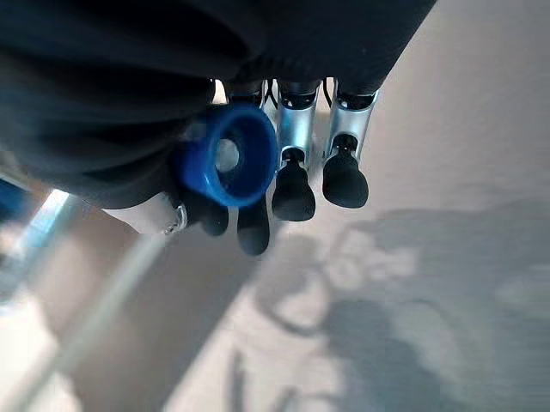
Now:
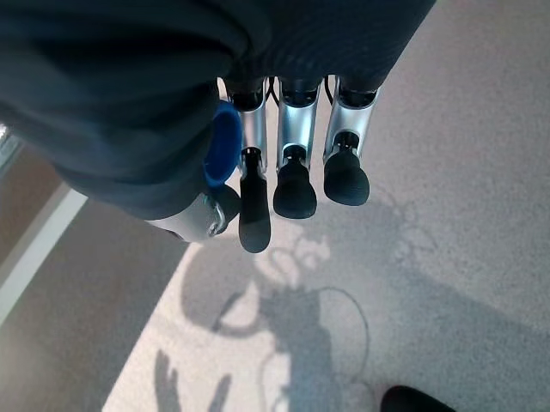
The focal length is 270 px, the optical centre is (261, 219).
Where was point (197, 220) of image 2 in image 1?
moved
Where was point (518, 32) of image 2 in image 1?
out of view
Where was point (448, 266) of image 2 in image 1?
out of view
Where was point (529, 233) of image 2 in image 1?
out of view
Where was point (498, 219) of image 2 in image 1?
out of view
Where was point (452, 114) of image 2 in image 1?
out of view
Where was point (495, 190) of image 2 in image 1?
out of view
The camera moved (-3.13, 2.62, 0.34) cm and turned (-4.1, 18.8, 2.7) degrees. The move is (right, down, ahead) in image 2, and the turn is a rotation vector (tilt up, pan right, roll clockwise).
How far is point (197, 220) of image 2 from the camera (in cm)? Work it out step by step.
Match in image 1: it moved, so can't triangulate
Depth by eye ~ 11.6 cm
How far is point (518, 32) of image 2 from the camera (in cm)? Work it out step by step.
Match in image 1: out of view, so can't triangulate
Depth by eye ~ 61.3 cm
